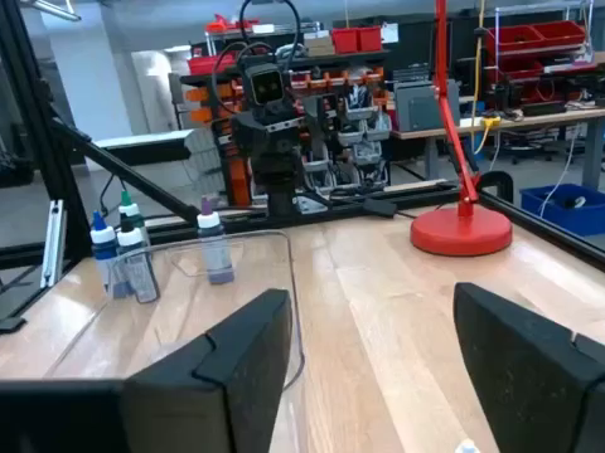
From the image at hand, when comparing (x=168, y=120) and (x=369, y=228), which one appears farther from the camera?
(x=168, y=120)

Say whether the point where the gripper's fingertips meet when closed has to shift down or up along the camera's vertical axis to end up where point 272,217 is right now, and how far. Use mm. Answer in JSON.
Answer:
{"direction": "up", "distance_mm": 37}

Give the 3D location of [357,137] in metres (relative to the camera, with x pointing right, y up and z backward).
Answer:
(0.310, 0.495, -2.248)

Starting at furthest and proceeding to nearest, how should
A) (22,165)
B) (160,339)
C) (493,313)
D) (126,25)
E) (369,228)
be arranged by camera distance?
(126,25) > (22,165) > (369,228) > (160,339) > (493,313)

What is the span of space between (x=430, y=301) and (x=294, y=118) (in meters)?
0.317

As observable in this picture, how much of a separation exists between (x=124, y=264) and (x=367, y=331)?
0.327 m

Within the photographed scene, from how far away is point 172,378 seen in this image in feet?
0.194

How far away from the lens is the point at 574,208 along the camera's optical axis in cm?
234.6

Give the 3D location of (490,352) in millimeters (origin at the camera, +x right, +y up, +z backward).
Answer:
(40, -27, -82)

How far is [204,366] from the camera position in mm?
62

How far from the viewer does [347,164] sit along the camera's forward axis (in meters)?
2.435

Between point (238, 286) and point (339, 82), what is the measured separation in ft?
6.261

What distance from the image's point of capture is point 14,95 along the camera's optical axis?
679 mm

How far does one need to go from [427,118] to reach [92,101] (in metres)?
3.898

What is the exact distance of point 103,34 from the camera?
4482 millimetres

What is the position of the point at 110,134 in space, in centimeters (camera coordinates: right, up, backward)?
(-213.1, 103.4, -469.9)

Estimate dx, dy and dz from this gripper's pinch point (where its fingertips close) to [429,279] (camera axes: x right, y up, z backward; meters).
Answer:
(0.137, -0.047, -0.381)

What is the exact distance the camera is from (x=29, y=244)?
0.794 metres

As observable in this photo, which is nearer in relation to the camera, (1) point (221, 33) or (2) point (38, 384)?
(2) point (38, 384)

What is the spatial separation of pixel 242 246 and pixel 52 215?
322mm

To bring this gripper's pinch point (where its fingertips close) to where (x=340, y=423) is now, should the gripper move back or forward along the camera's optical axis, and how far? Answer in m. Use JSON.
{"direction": "forward", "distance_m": 0.191}

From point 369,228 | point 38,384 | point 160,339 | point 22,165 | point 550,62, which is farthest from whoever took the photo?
point 550,62

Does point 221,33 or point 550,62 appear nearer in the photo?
point 221,33

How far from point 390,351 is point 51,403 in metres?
0.366

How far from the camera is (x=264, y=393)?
7.8cm

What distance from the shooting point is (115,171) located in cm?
71.9

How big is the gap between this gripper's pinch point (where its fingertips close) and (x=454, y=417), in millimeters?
234
